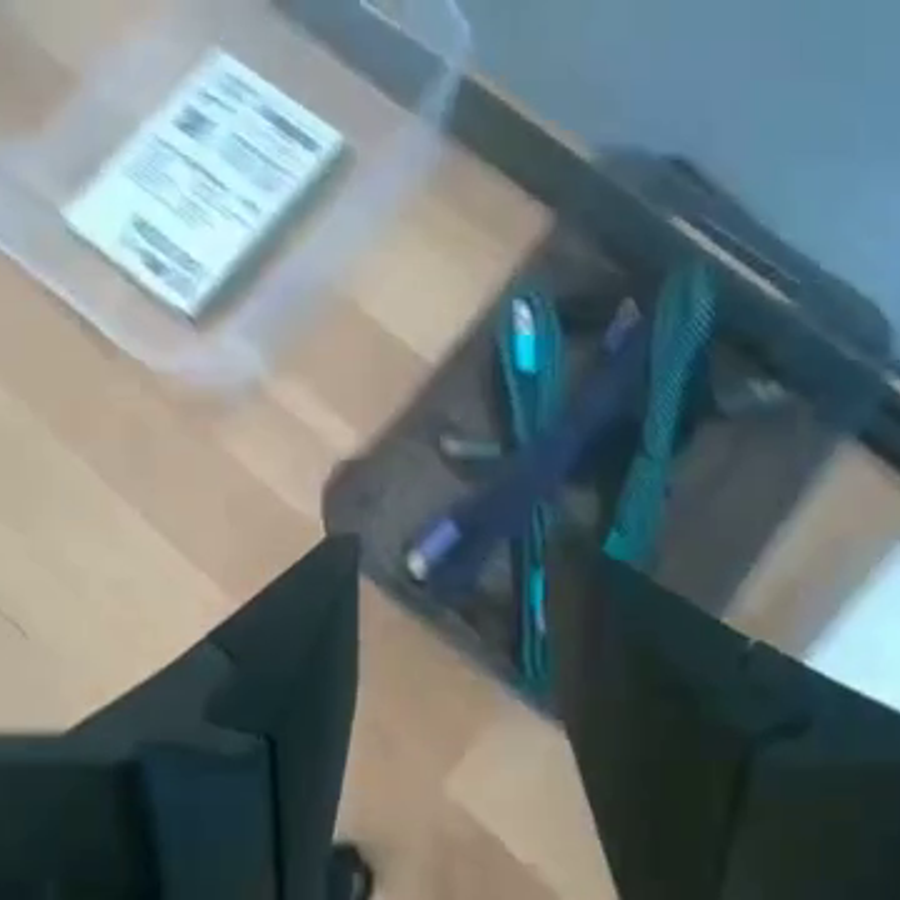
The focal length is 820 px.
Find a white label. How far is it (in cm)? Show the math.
Position in the image: (188, 198)
Edge pixels: (124, 268), (278, 93)
Size in pixels = sqrt((278 - 124)^2 + (268 - 93)^2) = 233 px
Real size ≈ 11.2 cm
Distance = focal length * real size / size in pixels = 820 * 11.2 / 233 = 39.4 cm
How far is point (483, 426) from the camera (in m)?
0.34
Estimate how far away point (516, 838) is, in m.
0.34
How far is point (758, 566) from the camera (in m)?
0.36
